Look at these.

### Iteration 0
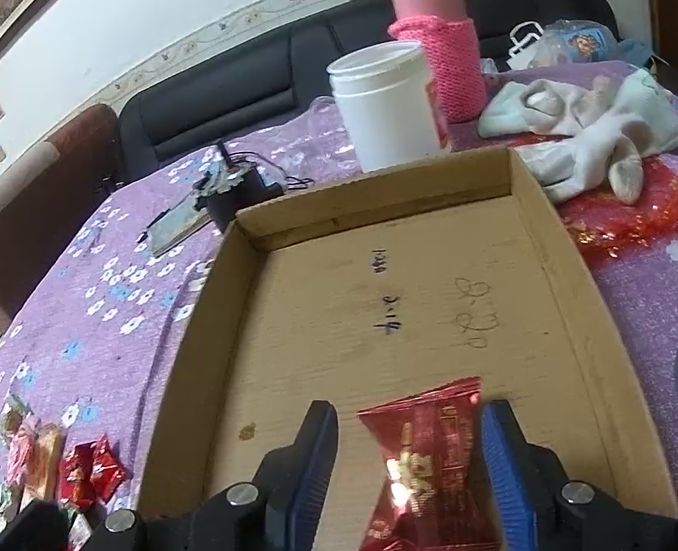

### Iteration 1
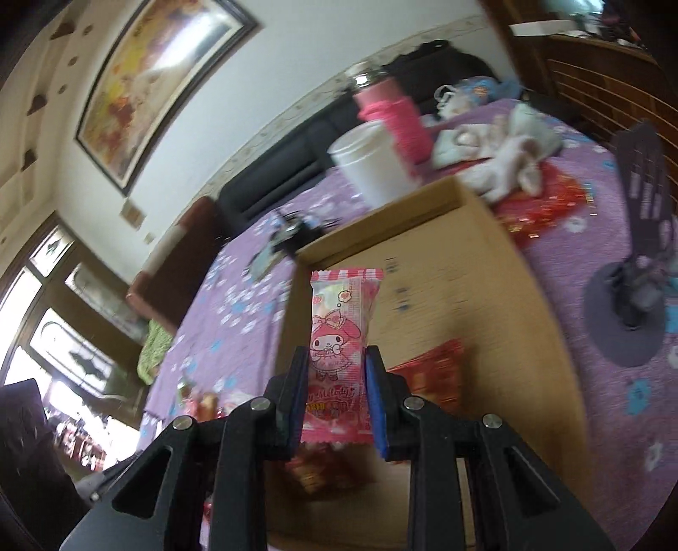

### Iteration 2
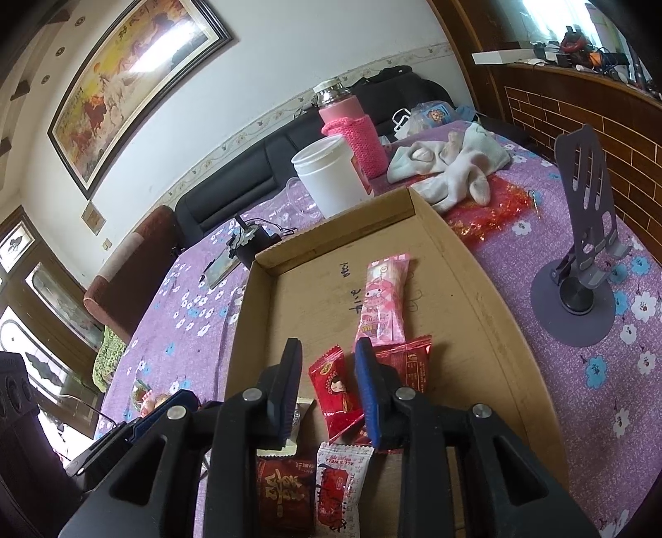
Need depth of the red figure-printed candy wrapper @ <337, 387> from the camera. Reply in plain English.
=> The scene depth at the red figure-printed candy wrapper @ <337, 387> is 15.9 centimetres.
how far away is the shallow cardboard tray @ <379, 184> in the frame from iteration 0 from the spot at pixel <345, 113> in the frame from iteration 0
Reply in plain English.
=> The real-world distance between the spot at pixel <345, 113> in the frame from iteration 0 and the shallow cardboard tray @ <379, 184> in the frame from iteration 0 is approximately 9.3 centimetres.
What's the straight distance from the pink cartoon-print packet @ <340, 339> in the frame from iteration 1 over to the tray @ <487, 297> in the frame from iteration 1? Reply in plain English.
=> The real-world distance between the pink cartoon-print packet @ <340, 339> in the frame from iteration 1 and the tray @ <487, 297> in the frame from iteration 1 is approximately 12.6 centimetres.
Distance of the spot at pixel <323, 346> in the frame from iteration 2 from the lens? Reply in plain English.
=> Looking through the camera, the spot at pixel <323, 346> in the frame from iteration 2 is about 21.3 centimetres away.
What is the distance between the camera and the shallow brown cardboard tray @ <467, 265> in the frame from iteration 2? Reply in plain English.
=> The shallow brown cardboard tray @ <467, 265> in the frame from iteration 2 has a depth from the camera of 16.4 centimetres.
